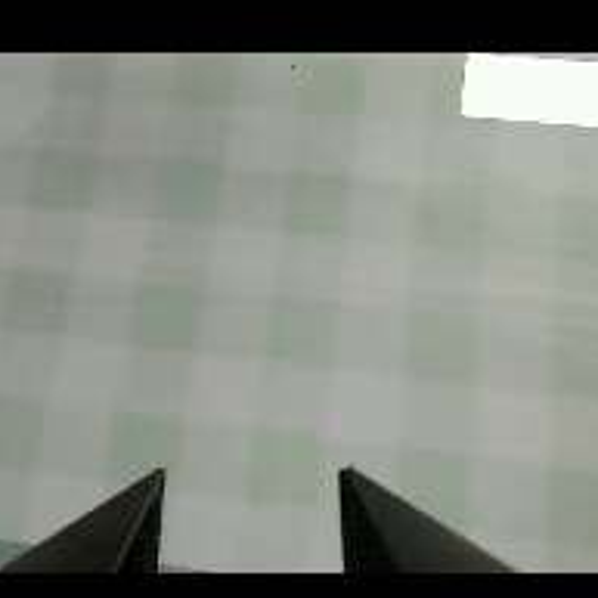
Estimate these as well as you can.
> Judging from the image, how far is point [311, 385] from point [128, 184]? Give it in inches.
Approx. 6.5 in
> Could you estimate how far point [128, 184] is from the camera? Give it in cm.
Approx. 42.7 cm
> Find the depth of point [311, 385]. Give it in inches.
Approx. 15.4 in
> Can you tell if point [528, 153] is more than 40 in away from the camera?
No
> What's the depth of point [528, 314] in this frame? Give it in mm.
Approx. 402 mm
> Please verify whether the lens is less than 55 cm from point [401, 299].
Yes
